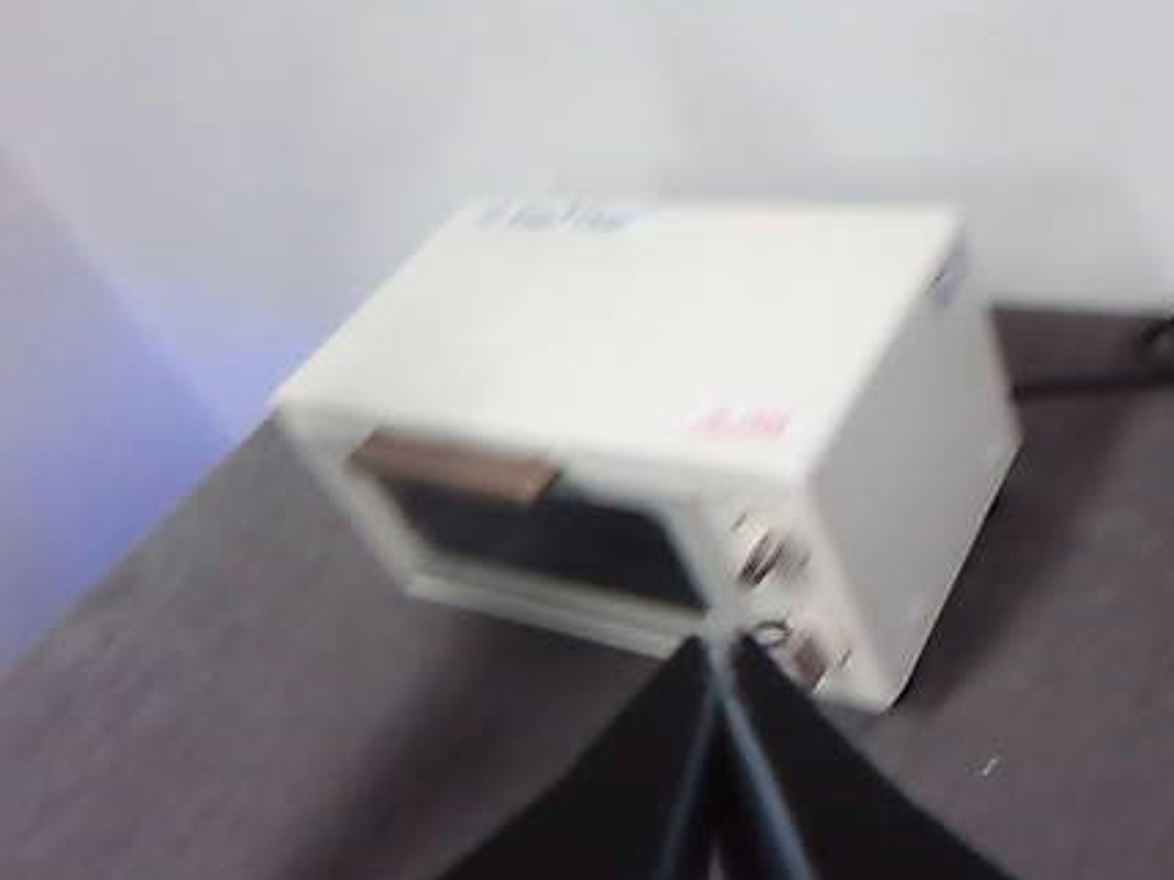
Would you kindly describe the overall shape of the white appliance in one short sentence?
It is shaped like a rectangular box.
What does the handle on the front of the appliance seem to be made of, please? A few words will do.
Wood, or something wood-like
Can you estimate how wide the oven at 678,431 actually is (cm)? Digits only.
27.1
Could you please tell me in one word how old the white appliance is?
Unknown
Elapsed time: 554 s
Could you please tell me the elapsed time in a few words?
554 seconds
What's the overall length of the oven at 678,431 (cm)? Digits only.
40.4
